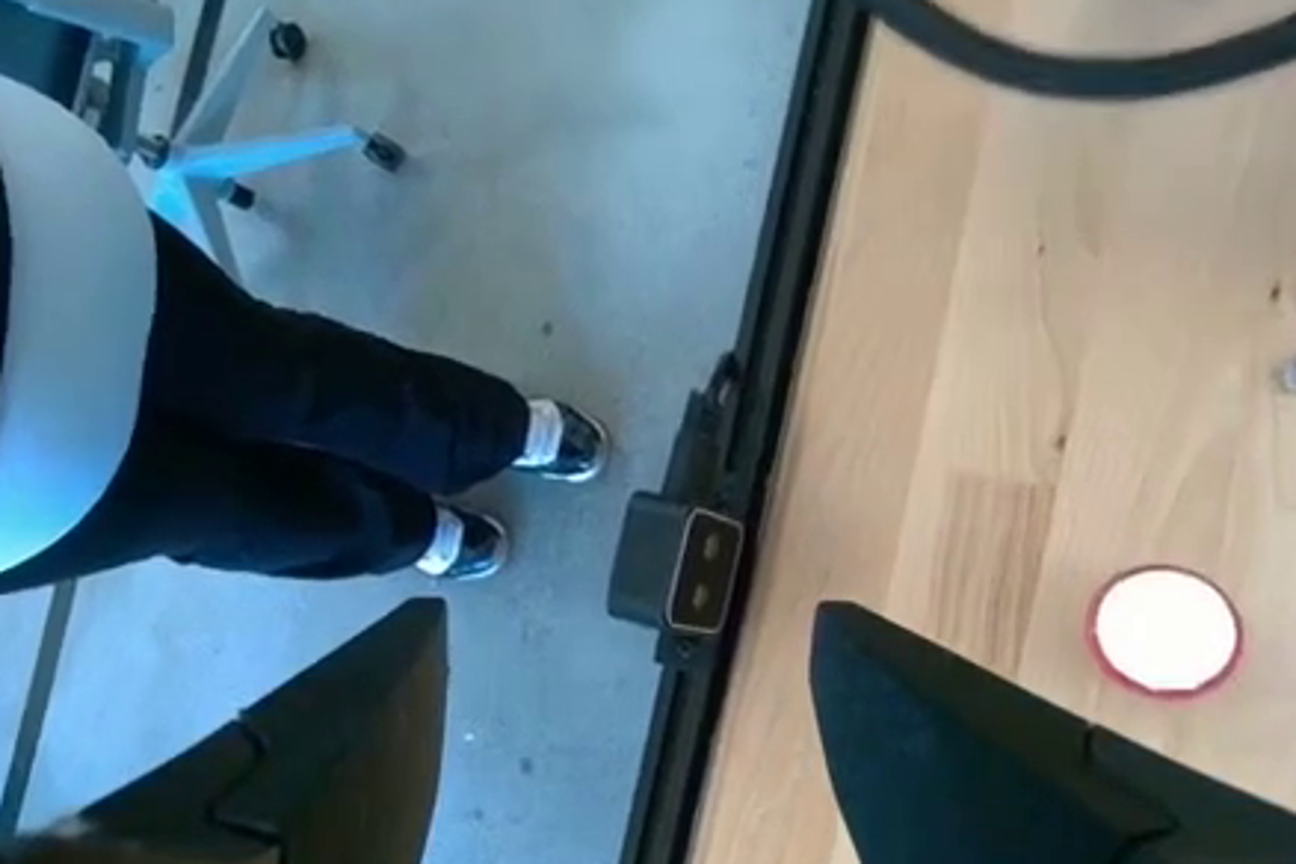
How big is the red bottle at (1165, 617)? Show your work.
Actual size ≈ 2.9 cm
Endpoints: (1165, 566), (1165, 696)
Apparent size = 696 − 566 = 130 px
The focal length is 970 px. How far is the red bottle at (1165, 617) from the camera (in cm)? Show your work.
Distance = focal length × actual size ÷ apparent size = 970 × 2.9 ÷ 130 = 21.6 cm
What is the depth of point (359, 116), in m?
1.722
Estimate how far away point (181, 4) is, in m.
2.049
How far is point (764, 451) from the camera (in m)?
0.378
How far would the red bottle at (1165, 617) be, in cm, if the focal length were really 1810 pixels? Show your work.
Distance = focal length × actual size ÷ apparent size = 1810 × 2.9 ÷ 130 = 40.4 cm
